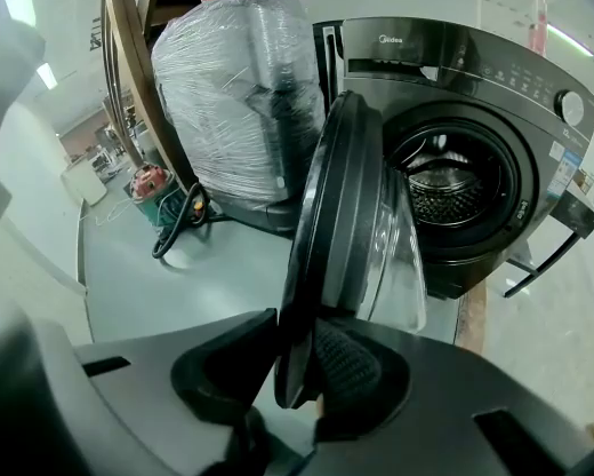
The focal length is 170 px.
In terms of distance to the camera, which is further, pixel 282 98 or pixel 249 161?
pixel 249 161

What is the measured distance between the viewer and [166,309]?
30.04 inches

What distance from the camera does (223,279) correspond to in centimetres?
84.6

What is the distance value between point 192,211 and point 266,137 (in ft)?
2.642

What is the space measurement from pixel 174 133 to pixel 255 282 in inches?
46.17

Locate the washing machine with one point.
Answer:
[463,71]

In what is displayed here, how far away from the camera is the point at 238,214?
3.162 feet

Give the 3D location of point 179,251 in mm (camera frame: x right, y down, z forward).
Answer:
(-749, 92, 982)

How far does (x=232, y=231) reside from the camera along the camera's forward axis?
1.029 m

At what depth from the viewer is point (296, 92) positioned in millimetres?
529

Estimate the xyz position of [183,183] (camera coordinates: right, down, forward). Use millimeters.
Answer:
(-894, -418, 1171)

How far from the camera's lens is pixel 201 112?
53.4 cm

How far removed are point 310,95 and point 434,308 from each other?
1064 mm

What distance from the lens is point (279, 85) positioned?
46.5cm

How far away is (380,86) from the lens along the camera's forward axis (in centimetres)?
26.7

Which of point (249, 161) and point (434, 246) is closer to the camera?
point (434, 246)

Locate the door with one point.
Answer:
(343, 220)

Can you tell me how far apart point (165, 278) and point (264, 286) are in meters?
0.633

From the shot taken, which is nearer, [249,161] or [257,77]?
[257,77]
